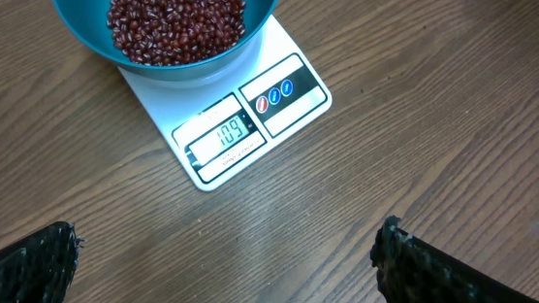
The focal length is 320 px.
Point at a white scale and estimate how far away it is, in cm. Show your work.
Position in the image: (225, 115)
Edge pixels: (162, 133), (295, 44)
Size in pixels = √((295 - 162)² + (133 - 44)²) = 160 px
True size ≈ 15.0 cm
Depth = focal length × true size / size in pixels = 320 × 15.0 / 160 = 30.0 cm
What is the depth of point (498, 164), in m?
0.30
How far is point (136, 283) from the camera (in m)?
0.27
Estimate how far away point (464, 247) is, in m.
0.28
